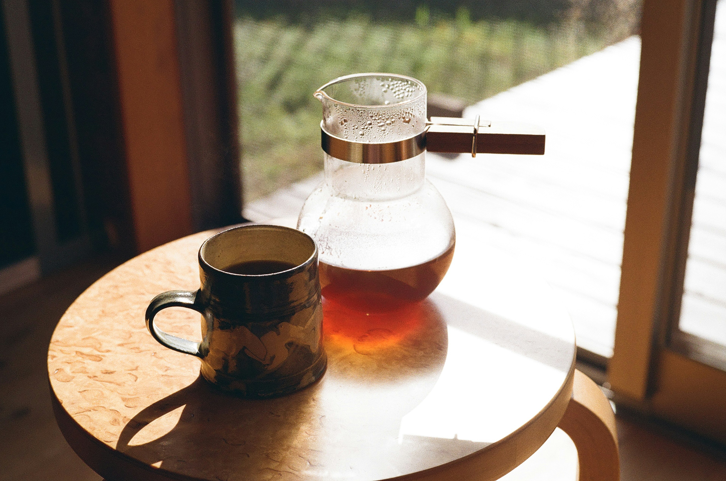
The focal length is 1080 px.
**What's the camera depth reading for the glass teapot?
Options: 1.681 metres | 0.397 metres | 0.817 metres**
0.817 metres

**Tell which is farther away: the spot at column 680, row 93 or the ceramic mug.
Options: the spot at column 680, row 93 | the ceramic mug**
the spot at column 680, row 93

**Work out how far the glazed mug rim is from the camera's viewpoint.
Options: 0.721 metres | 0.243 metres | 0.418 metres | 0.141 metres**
0.721 metres

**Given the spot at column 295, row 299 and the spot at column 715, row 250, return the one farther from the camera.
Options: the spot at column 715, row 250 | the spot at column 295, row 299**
the spot at column 715, row 250

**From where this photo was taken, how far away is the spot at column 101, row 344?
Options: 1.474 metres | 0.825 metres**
0.825 metres

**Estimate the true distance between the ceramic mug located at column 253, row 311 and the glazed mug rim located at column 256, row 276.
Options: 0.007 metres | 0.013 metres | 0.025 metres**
0.025 metres

